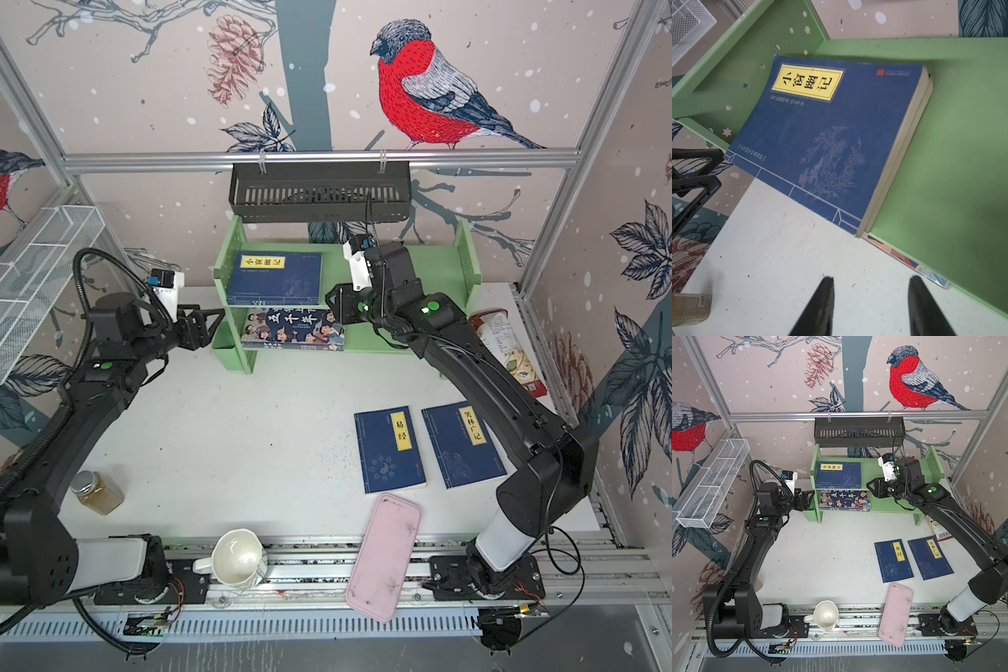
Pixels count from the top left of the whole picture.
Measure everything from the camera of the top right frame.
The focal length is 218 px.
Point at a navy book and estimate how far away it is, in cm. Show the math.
Location: (827, 140)
Edge pixels: (791, 198), (855, 62)
Apparent size = √((855 - 791)² + (198 - 62)²) = 150 px
True size ≈ 12.5 cm
Distance = focal length × true size / apparent size = 218 × 12.5 / 150 = 18.2 cm
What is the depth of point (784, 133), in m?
0.21
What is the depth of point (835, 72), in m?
0.21
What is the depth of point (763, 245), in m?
0.53
